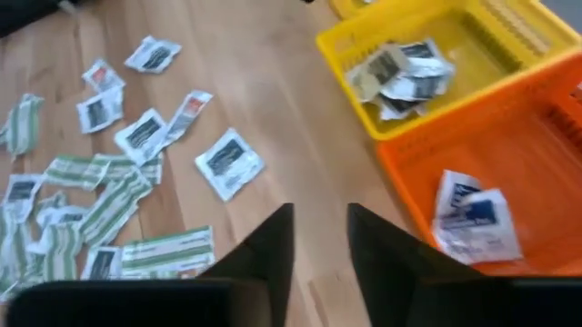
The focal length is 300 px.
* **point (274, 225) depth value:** 84 millimeters
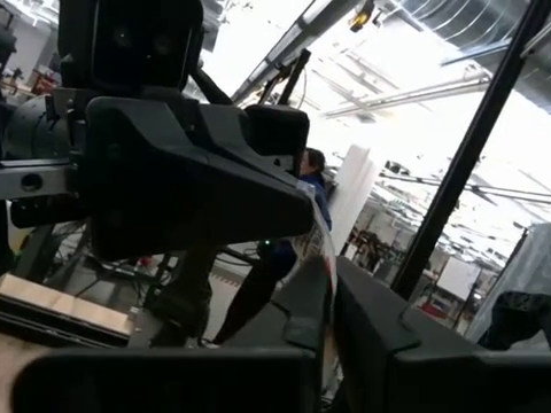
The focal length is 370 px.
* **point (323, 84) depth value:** 4378 millimeters
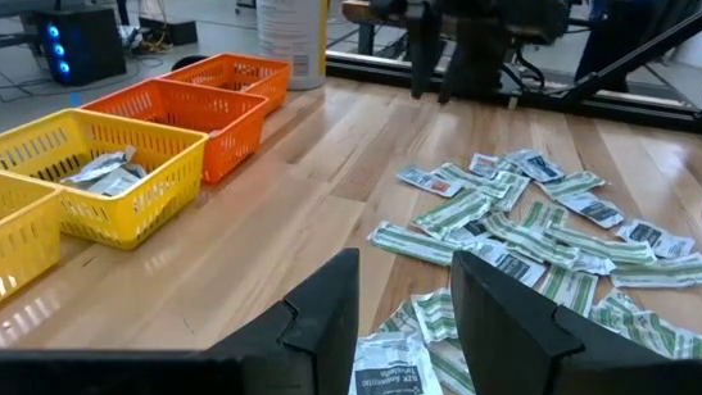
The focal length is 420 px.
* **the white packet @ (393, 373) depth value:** 236 millimeters
